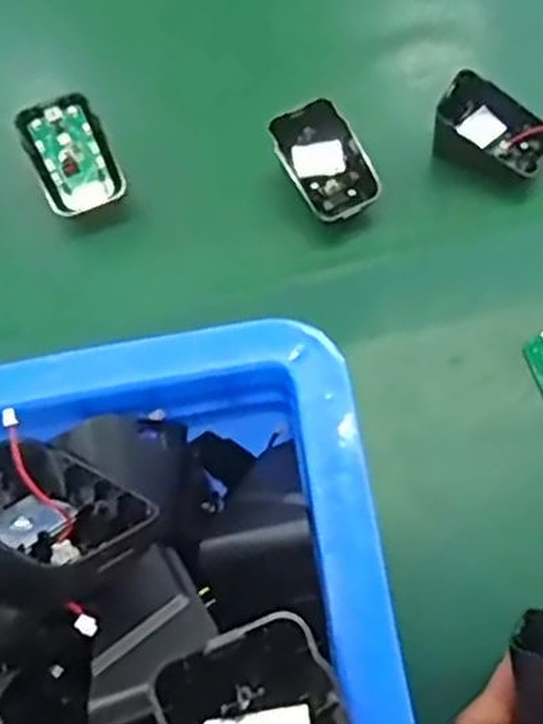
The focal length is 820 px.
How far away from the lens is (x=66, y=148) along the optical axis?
0.489 meters

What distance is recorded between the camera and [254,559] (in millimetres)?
270

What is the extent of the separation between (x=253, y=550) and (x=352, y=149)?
27.9cm

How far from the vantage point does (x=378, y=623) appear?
239 mm

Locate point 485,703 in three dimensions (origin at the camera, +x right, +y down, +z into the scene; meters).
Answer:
(0.088, 0.138, 0.330)

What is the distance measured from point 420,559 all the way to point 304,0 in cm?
54.2

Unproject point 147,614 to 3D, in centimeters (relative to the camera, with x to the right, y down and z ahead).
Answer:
(-3.7, 7.8, 26.1)

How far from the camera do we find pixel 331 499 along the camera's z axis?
25.7cm

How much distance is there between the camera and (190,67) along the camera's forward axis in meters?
0.744

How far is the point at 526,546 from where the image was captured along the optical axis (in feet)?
1.288

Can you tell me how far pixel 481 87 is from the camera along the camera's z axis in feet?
1.552

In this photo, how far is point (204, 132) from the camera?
30.03 inches

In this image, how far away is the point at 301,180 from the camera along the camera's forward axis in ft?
1.564

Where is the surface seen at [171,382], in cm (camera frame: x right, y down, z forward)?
(-3.2, 0.6, 28.4)
